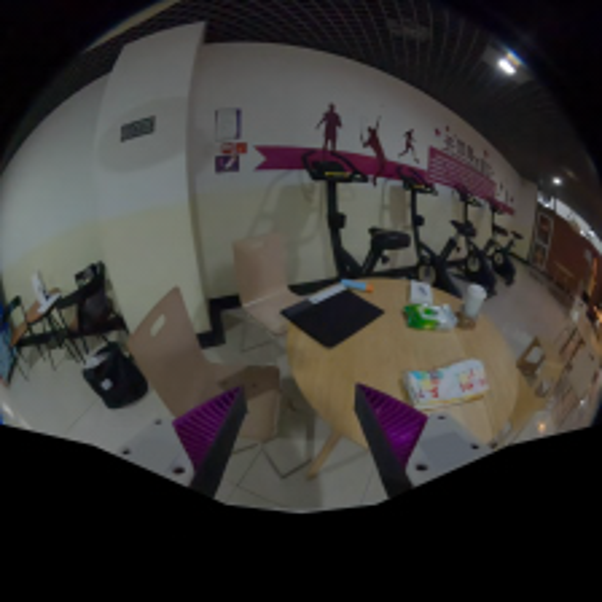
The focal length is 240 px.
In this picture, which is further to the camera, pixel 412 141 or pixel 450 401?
pixel 412 141

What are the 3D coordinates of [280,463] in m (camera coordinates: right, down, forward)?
(-0.108, 0.860, 1.015)

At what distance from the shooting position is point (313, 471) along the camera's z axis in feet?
2.955

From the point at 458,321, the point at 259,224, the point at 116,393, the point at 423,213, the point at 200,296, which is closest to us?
the point at 458,321

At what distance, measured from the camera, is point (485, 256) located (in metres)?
2.625

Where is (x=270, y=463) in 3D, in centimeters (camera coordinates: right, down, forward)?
(-16.4, 86.1, 101.1)

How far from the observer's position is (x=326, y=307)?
34.27 inches

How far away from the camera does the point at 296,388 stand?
4.822 feet

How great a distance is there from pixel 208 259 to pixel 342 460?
1.903 m

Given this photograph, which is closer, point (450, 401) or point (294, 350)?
point (450, 401)

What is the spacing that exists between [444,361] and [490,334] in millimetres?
346

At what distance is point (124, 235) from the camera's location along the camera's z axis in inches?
43.96

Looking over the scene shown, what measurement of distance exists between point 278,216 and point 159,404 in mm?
1827

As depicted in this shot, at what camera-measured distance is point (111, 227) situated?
1038 mm

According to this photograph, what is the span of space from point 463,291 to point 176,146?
343.9 cm

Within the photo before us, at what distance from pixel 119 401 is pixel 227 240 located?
1.612m

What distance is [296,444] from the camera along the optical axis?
112.4 centimetres

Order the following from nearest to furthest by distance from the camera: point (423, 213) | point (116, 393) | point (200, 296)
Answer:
point (116, 393), point (200, 296), point (423, 213)

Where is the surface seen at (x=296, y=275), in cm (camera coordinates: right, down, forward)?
(-4.6, -26.1, 247.8)

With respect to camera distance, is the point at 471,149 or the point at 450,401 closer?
the point at 450,401

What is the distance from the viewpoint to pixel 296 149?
1.775 m

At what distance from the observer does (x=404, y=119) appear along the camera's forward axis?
6.217ft

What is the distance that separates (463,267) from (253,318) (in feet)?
11.954
